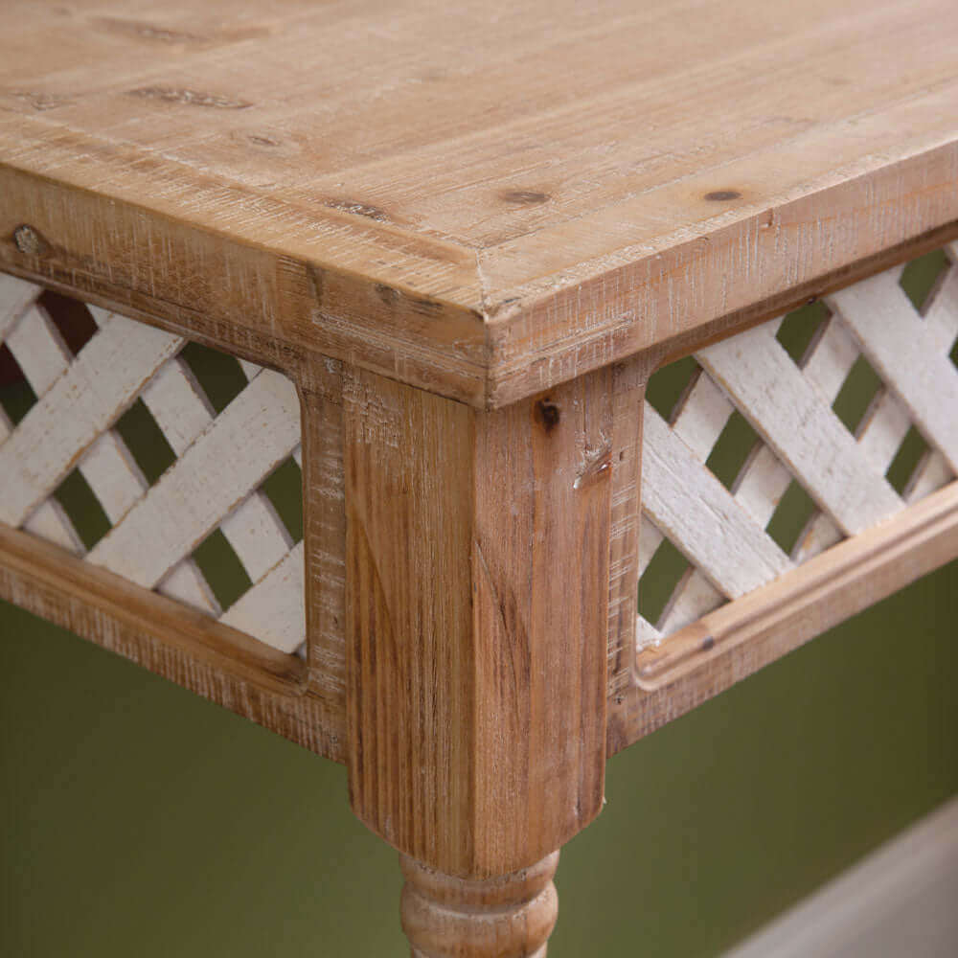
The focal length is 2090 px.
(1) What distance is there between the wooden plank at pixel (205, 483) and the turned table leg at pixel (477, 648) in inches? Reply in plain English.
Solution: approx 5.9 inches
(2) In this picture, how far from the camera is the turned table leg at pixel (477, 648) in inches? Reply in plain English.
Solution: Around 27.4 inches.
(3) The wooden plank at pixel (205, 483) is how far from the camera in inches? Reply in plain English.
Solution: The wooden plank at pixel (205, 483) sits about 31.0 inches away.
